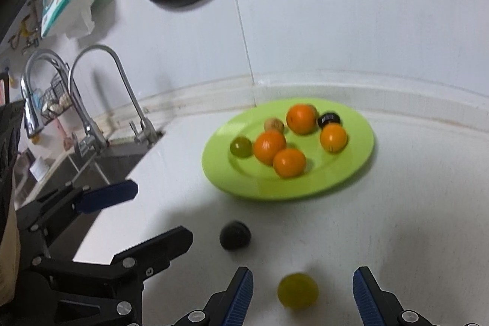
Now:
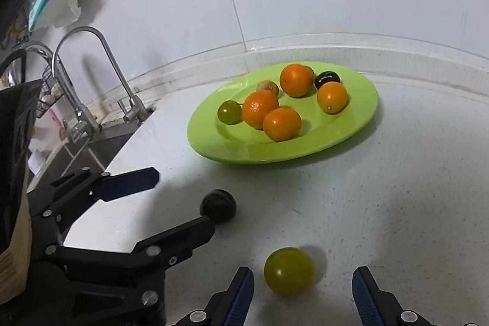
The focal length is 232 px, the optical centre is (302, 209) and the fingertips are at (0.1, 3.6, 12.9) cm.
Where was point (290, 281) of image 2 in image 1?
[299, 299]
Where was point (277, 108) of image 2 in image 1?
[285, 148]
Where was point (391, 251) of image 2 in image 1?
[383, 275]
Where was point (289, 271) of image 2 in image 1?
[298, 292]
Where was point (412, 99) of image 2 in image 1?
[405, 136]
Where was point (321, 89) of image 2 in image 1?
[323, 130]
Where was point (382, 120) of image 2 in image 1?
[377, 158]
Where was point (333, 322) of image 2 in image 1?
out of view
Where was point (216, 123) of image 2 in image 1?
[229, 157]
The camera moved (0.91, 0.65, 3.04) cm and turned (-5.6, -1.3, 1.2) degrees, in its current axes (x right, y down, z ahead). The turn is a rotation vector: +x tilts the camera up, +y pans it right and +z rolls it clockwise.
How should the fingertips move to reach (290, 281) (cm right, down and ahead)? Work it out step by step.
Same point in image 1: (299, 299)
Lens distortion: small
With the camera's turn undone = (299, 299) rotated by (5.6, 1.3, -1.2) degrees = (306, 274)
Disparity in x = 306 - 290 = 16 px
Pixels from centre = 306 - 302 = 4 px
Depth = (focal length · move right - pixels from centre · move ahead) / disparity = (232 · 0.91 - 4 · 3.04) / 16 = (211.12 - 12.16) / 16 = 198.96 / 16 = 12.4 cm
Right of the camera ≈ -0.7 cm
Down from the camera ≈ 4.0 cm
From the fingertips = (right, down, depth) - fingertips = (-0.7, 4.0, 12.4) - (0.1, 3.6, 12.9) = (-0.8, 0.4, -0.5) cm
Is that point where the fingertips would close? yes
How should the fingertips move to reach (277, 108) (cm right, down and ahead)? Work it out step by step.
Same point in image 1: (285, 148)
Lens distortion: too large to triangulate
Depth ≈ 19.7 cm
Right of the camera ≈ -2.3 cm
Down from the camera ≈ -9.2 cm
From the fingertips = (right, down, depth) - fingertips = (-2.3, -9.2, 19.7) - (0.1, 3.6, 12.9) = (-2.4, -12.8, 6.8) cm
Is that point where the fingertips would close? no
